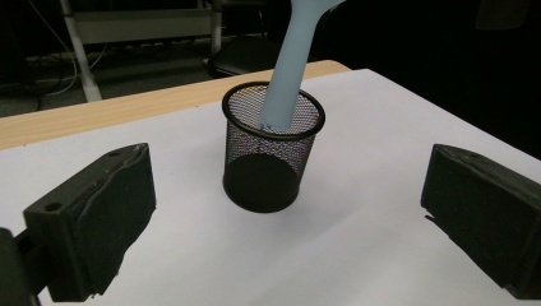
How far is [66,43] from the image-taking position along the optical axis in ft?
4.876

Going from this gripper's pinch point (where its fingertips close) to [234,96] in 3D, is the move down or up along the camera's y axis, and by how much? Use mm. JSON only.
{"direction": "up", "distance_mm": 54}

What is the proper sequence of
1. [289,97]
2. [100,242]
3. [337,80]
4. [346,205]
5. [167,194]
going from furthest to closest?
[337,80] → [346,205] → [167,194] → [289,97] → [100,242]

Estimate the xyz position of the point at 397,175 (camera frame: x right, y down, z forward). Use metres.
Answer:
(0.160, 0.028, 0.348)

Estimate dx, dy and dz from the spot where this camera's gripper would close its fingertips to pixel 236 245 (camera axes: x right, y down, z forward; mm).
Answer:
(-40, 80, 134)

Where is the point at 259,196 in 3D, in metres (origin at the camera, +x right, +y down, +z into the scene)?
(-0.010, 0.041, 0.262)

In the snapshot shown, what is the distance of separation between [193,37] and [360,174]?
2.167 metres

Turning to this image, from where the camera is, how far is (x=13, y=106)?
1306mm

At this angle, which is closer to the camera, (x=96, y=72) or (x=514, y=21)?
(x=514, y=21)

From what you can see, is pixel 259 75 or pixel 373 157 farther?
pixel 259 75

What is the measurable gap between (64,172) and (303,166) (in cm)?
24.0

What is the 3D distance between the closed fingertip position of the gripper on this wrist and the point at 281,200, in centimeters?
16.6

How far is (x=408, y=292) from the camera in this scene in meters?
0.235

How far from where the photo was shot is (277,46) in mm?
1185

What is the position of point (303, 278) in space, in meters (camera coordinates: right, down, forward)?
(0.027, 0.105, 0.232)

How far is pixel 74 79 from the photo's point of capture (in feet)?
4.961

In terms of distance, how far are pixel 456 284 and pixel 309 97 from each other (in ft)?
0.707

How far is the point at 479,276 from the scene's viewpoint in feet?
0.843

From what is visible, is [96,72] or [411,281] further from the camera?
[96,72]

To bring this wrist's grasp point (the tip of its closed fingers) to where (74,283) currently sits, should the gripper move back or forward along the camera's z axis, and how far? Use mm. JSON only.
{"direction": "back", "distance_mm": 55}

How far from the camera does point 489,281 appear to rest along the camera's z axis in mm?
255

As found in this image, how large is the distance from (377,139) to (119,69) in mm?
1743

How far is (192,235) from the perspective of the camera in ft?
0.810

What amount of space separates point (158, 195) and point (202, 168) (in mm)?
55

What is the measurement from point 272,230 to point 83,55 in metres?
1.521

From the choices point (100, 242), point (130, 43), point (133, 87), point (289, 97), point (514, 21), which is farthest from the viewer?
point (130, 43)

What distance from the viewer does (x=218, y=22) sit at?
1626 mm
